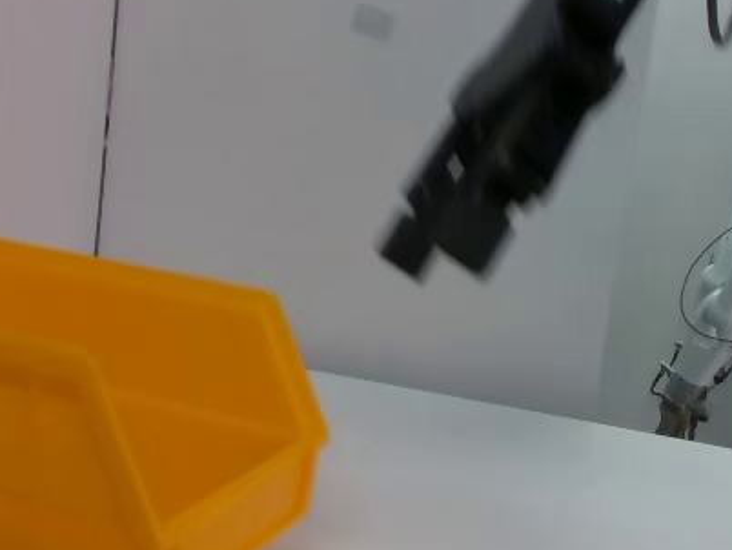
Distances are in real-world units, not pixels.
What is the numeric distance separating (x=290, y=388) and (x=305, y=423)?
17mm

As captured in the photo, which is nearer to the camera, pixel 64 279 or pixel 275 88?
pixel 64 279

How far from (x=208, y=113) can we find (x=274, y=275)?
0.131 m

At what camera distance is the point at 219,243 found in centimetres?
85.2

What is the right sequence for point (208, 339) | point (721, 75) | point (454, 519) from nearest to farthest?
point (208, 339)
point (454, 519)
point (721, 75)

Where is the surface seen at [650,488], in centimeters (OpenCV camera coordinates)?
(16.9, 12.7, 65.5)

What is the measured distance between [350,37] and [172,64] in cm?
13.8

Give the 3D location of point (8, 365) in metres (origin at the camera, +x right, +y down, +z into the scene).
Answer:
(-0.124, 0.031, 0.397)

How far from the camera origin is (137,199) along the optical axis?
2.824ft

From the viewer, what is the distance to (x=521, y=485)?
0.637 m

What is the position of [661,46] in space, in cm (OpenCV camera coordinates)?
(60.0, -46.4, 221.8)

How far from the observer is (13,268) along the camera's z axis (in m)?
0.547

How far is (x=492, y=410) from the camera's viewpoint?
0.777m

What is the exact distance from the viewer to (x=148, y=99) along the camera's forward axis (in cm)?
84.6

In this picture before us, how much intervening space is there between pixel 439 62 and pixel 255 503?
0.434 metres

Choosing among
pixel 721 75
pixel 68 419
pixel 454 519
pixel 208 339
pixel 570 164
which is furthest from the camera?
pixel 721 75

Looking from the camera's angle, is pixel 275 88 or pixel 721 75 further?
pixel 721 75

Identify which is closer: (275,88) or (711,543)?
(711,543)

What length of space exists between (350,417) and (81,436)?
0.349 metres

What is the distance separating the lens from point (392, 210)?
816 mm

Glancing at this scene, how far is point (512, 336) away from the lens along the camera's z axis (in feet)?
2.667

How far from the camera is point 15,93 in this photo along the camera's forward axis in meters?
0.734

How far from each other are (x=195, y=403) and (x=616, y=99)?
406mm
